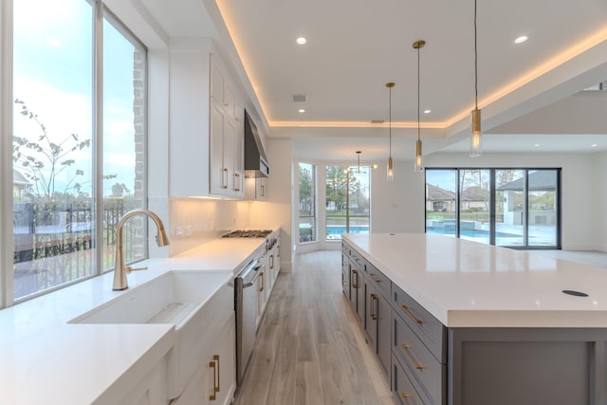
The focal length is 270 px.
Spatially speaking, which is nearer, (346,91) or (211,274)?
(211,274)

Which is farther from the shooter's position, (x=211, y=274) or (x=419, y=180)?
(x=419, y=180)

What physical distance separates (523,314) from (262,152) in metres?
3.43

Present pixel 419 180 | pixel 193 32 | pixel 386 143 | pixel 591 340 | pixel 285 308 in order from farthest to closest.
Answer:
pixel 419 180, pixel 386 143, pixel 285 308, pixel 193 32, pixel 591 340

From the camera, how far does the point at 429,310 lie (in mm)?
1229

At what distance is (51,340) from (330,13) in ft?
8.92

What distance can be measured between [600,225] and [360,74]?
30.5 ft

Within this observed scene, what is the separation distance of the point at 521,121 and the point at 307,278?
5.30m

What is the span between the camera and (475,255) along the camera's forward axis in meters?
2.15

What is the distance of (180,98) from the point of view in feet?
7.44

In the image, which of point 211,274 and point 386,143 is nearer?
point 211,274

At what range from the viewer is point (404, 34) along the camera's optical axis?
8.49 ft

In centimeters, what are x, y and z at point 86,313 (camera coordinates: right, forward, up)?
(-90, 111, -46)

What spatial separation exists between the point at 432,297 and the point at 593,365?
25.2 inches

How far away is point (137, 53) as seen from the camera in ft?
7.16

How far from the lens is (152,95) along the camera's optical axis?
226cm

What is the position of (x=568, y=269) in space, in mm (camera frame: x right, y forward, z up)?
(1671, 1697, -424)

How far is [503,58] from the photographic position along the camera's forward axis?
10.0 feet

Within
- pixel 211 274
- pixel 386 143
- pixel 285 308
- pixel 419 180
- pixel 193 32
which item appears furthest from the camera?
pixel 419 180

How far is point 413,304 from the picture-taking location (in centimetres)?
145

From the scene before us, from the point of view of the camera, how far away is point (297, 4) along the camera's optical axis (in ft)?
7.22

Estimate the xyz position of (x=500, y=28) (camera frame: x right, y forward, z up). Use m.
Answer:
(1.85, 2.53, 1.63)

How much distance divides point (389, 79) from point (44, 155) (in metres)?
3.51
